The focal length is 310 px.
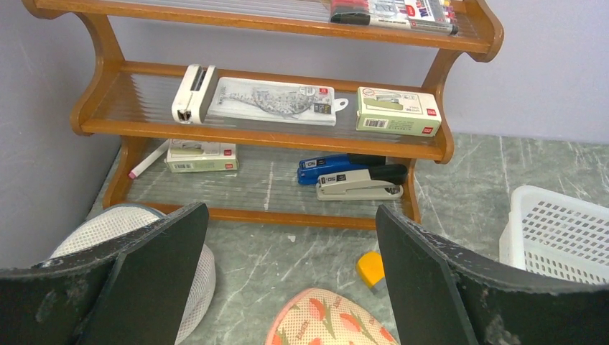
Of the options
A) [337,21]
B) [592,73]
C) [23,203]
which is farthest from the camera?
[592,73]

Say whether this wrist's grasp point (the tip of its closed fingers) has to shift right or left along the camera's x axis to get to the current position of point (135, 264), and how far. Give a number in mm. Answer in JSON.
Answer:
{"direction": "left", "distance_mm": 41}

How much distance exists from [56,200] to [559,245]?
78.0 cm

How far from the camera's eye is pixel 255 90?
45.6cm

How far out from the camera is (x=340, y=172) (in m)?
0.508

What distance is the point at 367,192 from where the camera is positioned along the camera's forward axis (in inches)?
20.71

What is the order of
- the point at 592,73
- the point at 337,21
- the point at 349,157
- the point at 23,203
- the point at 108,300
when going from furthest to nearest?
the point at 592,73 > the point at 349,157 > the point at 23,203 > the point at 337,21 > the point at 108,300

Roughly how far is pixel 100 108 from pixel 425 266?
457 mm

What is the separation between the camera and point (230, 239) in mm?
482

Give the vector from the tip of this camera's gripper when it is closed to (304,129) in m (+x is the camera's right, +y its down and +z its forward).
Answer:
(0.008, -0.079, 0.274)

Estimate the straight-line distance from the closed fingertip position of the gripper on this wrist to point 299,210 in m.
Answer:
0.376

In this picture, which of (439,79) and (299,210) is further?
(299,210)

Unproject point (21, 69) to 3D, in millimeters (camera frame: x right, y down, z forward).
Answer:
(-336, -125, 365)

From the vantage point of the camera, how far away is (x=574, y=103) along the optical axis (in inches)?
24.31

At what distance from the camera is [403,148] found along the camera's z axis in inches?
16.37

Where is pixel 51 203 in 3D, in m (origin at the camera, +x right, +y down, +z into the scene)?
(-0.356, 0.040, 0.432)

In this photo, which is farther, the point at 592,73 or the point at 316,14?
the point at 592,73

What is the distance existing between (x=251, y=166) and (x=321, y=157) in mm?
133

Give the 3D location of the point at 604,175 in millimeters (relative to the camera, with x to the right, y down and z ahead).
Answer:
(623, 2, 635)

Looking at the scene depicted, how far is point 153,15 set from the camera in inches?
12.54

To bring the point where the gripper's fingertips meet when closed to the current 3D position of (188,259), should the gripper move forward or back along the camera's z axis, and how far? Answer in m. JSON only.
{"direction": "back", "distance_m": 0.023}

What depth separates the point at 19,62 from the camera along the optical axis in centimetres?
36.2

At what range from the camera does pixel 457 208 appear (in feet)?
1.817

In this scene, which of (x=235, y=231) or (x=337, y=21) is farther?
(x=235, y=231)

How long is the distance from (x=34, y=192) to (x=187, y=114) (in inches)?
8.82

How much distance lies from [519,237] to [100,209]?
62.9cm

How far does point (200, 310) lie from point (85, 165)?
309mm
